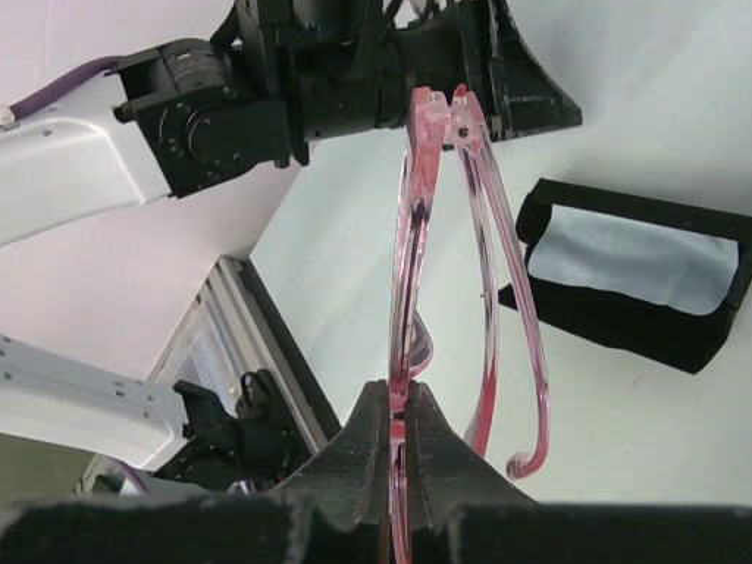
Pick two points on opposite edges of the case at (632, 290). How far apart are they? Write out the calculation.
Physical size ~ 10.8 cm
Edges: (622, 349), (649, 199)
Size in the image = sqrt((649 - 622)**2 + (349 - 199)**2) = 152 px
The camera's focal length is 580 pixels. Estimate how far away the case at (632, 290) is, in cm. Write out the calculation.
Distance = focal length * physical size / size in the image = 580 * 10.8 / 152 = 41.2 cm
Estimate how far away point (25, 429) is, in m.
0.402
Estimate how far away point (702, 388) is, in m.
0.360
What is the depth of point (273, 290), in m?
0.713
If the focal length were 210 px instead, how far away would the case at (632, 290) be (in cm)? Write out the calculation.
Distance = focal length * physical size / size in the image = 210 * 10.8 / 152 = 14.9 cm
